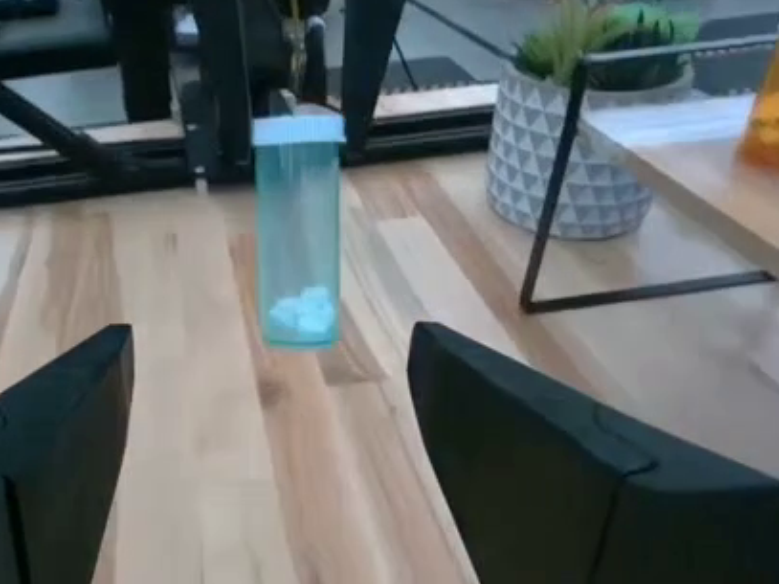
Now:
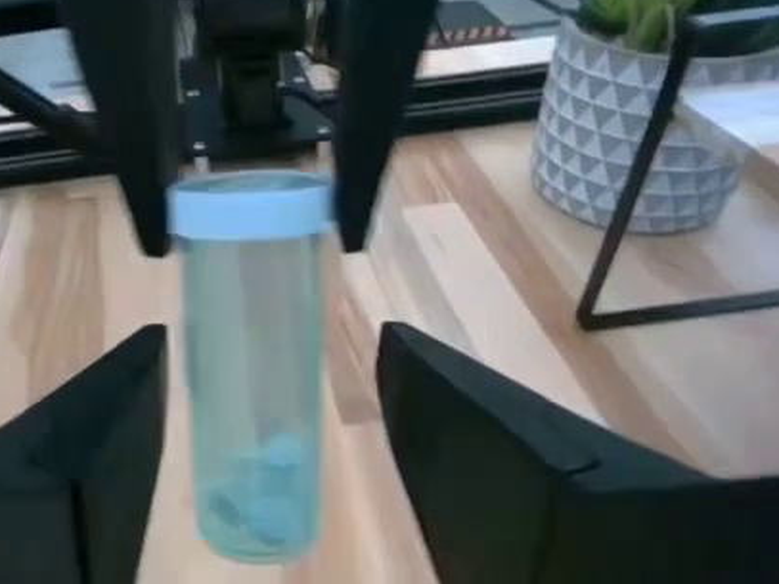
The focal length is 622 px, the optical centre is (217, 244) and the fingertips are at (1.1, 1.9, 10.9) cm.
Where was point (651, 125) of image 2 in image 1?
[563, 140]
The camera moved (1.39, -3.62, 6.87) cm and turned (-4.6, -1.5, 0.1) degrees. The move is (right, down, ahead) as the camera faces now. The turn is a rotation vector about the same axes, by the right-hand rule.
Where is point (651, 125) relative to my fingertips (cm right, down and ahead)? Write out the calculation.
In image 1: (563, 140)
Lens distortion: small
With the camera's turn undone = (563, 140) rotated by (4.6, 1.5, -0.1) degrees = (591, 85)
Parallax in x = 591 − 651 = -60 px
Pixels from centre = 591 − 217 = 374 px
Depth = (focal length × move right − pixels from centre × move ahead) / parallax = (622 × 1.39 − 374 × 6.87) / (-60) = (864.58 − 2569.38) / (-60) = -1704.8 / (-60) = 28.4 cm
Right of the camera ≈ 20.1 cm
Down from the camera ≈ -5.5 cm
From the fingertips = (right, down, depth) − fingertips = (20.1, -5.5, 28.4) − (1.1, 1.9, 10.9) = (19.0, -7.4, 17.5) cm
If I closed now, would that point be between the fingertips? no
